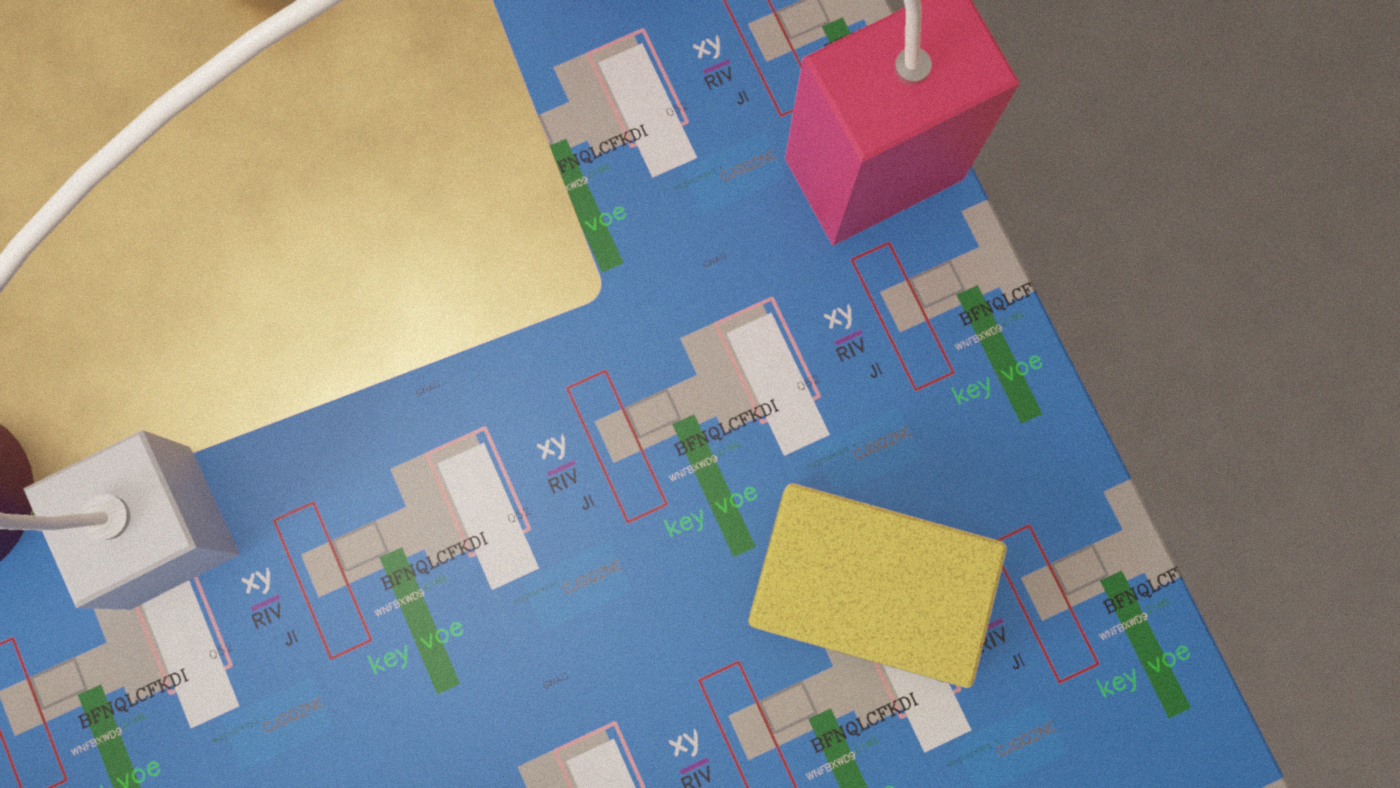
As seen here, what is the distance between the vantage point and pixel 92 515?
0.650m

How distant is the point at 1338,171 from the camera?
1.698 metres

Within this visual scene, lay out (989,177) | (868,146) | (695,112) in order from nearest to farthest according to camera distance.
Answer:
(868,146) → (695,112) → (989,177)

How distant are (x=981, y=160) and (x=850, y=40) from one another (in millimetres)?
1113

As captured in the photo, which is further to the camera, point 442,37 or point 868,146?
point 442,37

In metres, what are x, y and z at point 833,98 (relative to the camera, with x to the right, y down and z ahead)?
(0.058, -0.128, 0.622)

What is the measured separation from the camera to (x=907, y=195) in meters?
0.728

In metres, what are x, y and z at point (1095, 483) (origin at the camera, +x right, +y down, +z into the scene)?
(0.203, 0.046, 0.737)

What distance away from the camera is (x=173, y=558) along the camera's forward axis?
66.5 cm

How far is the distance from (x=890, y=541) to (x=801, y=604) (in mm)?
53

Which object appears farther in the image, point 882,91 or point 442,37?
point 442,37

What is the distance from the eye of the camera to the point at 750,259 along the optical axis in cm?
75.6

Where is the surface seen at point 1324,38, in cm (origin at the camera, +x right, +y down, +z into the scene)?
(74.9, -42.6, 172.4)

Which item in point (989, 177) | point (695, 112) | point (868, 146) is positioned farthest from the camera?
point (989, 177)

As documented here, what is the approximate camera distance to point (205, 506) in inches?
28.02

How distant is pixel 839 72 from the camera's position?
62.4cm

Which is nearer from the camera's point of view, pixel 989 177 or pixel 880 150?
pixel 880 150

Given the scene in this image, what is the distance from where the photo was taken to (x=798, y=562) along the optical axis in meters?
0.697

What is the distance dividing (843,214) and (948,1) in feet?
0.379

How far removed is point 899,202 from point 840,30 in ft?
0.361

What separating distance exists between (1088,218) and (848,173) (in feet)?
3.655

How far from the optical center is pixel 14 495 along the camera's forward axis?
0.715m

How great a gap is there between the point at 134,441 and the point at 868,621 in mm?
357
